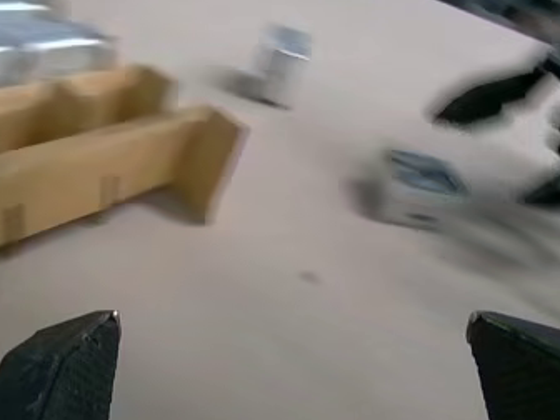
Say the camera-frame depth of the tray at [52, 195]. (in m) It's 0.230 meters away.
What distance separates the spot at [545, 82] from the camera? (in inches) About 15.5 inches from the camera.
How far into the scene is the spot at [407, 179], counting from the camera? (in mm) 343 millimeters.
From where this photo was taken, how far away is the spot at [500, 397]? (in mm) Close to 93 millimeters.
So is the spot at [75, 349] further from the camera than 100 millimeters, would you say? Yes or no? no
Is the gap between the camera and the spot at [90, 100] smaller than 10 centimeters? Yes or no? no
